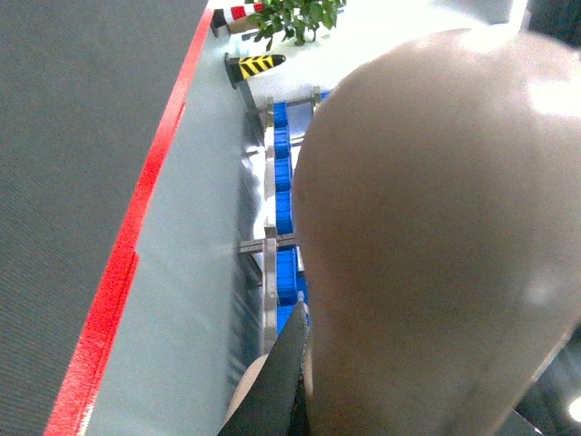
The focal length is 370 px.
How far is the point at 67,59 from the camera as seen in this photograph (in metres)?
0.272

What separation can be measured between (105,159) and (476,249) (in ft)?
1.005

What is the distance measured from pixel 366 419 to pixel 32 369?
0.212m

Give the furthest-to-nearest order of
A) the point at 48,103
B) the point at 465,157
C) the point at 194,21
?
the point at 194,21 → the point at 48,103 → the point at 465,157

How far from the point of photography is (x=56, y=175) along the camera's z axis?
0.237 metres

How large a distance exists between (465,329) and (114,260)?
0.284 metres

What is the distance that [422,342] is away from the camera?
2.03 inches

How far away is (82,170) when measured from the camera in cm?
26.1

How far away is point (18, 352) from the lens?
19.0cm

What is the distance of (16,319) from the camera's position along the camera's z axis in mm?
193

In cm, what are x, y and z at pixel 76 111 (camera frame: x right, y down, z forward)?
(-16.6, -8.5, 26.8)

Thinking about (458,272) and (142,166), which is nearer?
(458,272)

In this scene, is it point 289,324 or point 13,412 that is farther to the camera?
point 13,412

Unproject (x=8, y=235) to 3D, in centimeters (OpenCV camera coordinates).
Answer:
(-15.9, 0.6, 19.7)

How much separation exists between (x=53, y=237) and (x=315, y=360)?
223 mm

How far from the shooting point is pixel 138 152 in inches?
13.39

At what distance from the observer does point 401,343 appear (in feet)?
0.173

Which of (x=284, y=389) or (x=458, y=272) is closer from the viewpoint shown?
(x=458, y=272)

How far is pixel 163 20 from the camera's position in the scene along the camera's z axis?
463 millimetres

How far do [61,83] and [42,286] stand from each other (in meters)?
0.148

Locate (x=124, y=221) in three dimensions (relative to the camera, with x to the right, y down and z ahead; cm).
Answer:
(-14.4, -0.3, 29.9)

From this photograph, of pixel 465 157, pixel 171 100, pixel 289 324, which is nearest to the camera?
pixel 465 157

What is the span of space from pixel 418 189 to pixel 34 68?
288 millimetres
